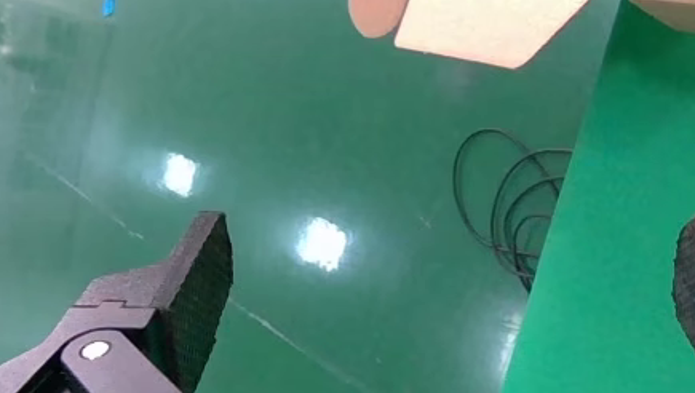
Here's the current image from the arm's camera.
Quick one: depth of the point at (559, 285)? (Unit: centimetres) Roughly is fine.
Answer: 31
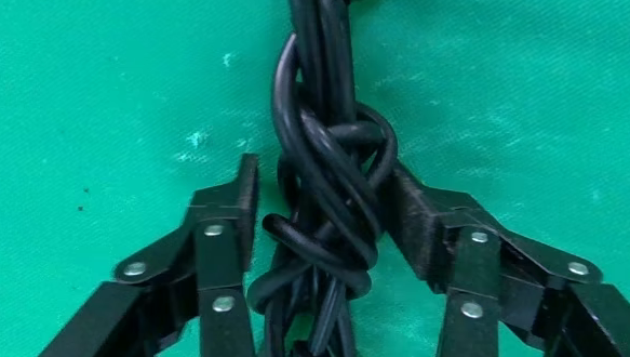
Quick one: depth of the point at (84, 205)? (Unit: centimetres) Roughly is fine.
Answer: 17
